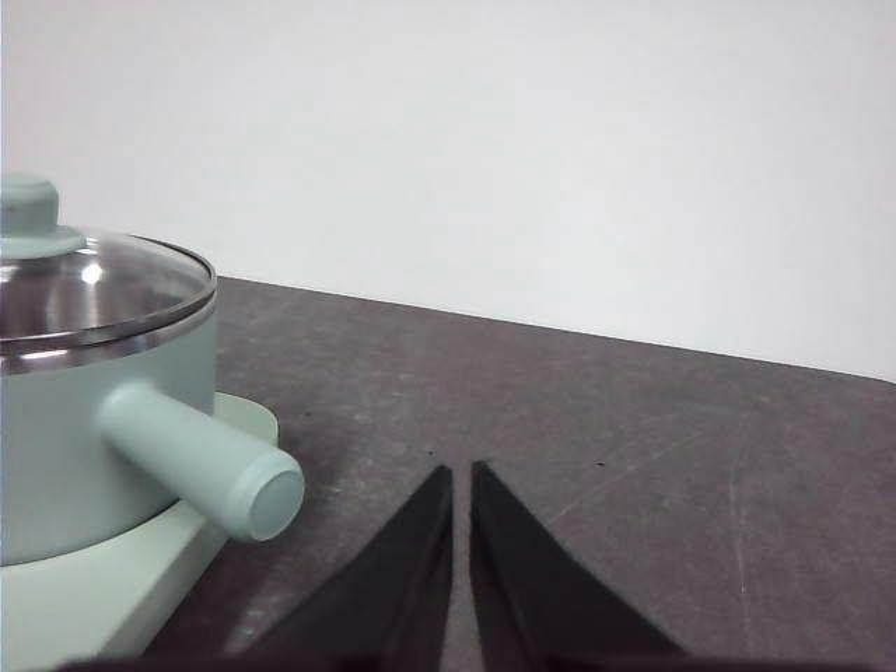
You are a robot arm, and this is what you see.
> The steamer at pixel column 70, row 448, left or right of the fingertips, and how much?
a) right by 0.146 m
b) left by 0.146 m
b
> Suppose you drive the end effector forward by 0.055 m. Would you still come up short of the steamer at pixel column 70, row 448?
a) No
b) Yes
b
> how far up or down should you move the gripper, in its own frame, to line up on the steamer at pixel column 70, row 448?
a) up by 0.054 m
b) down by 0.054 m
b
